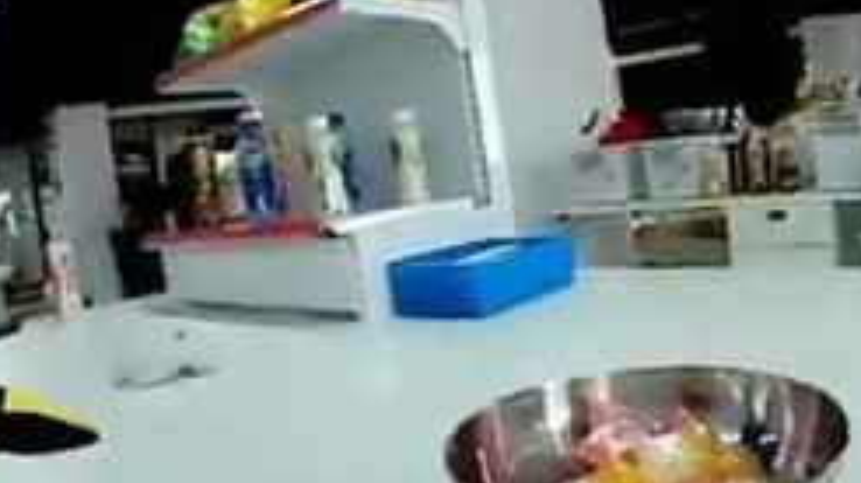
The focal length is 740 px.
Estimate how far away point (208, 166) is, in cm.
159.4
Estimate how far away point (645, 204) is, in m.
2.74
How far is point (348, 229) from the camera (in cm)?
115.7
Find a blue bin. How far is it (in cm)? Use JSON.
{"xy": [481, 274], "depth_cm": 107.4}
